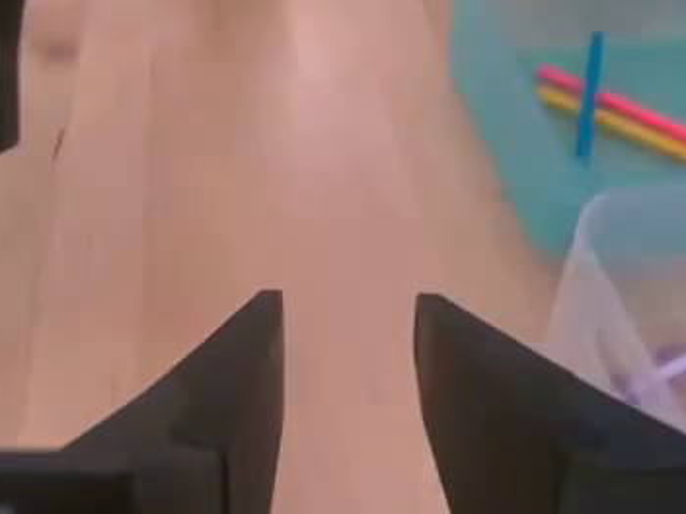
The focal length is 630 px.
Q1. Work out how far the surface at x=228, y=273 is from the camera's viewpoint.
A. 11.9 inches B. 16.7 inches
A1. A

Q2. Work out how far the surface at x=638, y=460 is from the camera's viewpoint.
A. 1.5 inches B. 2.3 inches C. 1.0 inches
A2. B

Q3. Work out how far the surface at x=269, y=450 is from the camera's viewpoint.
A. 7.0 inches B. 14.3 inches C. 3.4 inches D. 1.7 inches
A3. C

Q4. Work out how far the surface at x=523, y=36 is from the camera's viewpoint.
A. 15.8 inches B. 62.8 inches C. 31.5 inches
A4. A

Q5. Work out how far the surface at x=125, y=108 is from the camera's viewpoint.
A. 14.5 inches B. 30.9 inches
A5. A

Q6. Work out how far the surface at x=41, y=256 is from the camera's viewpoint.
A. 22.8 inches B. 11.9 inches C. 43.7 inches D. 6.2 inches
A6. B

